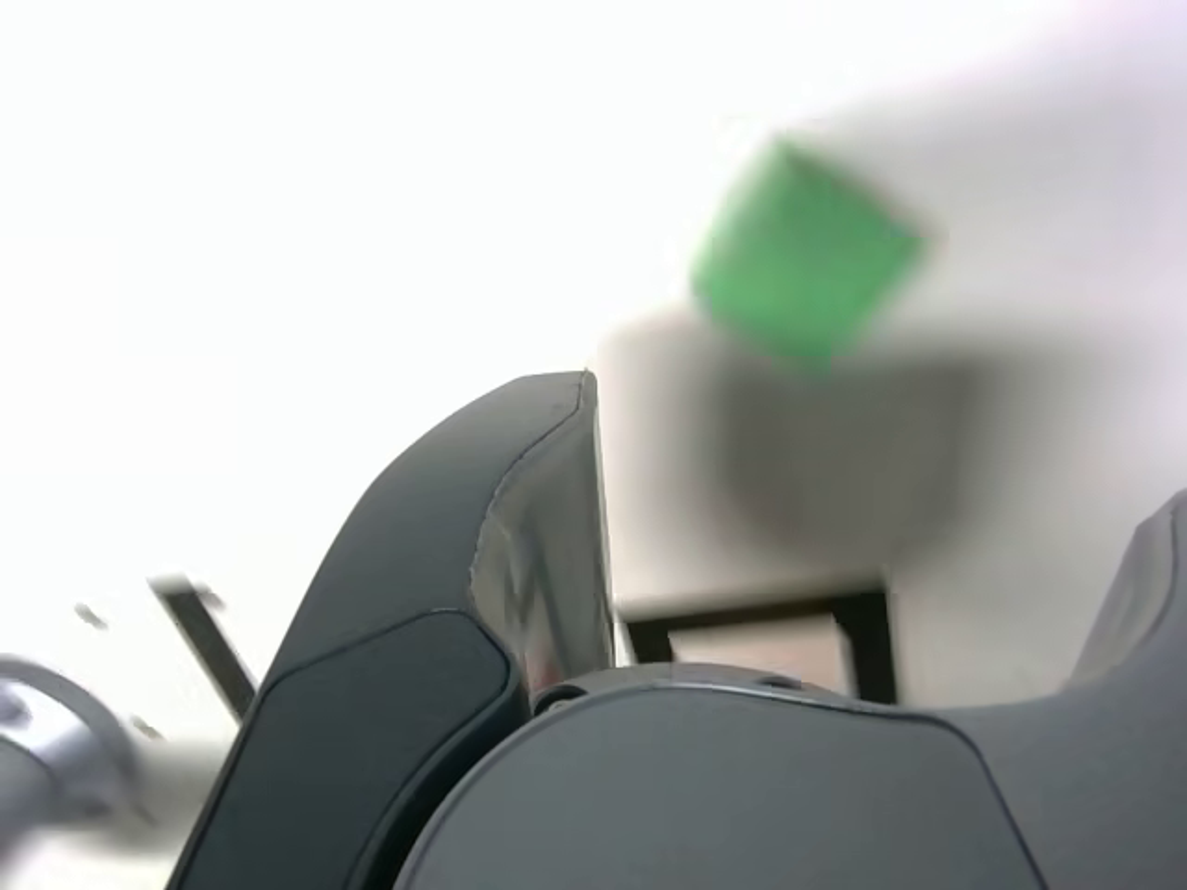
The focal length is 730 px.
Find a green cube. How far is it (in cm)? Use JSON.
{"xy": [802, 253], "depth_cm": 16.9}
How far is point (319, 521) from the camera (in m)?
0.273
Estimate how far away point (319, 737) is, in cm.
6.4
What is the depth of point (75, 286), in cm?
24.4
